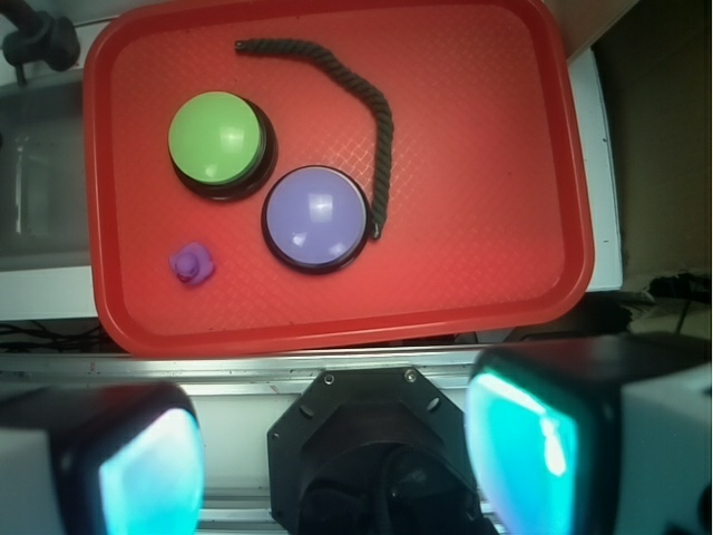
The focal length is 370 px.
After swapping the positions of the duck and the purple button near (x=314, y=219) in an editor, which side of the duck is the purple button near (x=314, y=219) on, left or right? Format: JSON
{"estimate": "left"}
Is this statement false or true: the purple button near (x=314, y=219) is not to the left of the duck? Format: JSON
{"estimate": "true"}
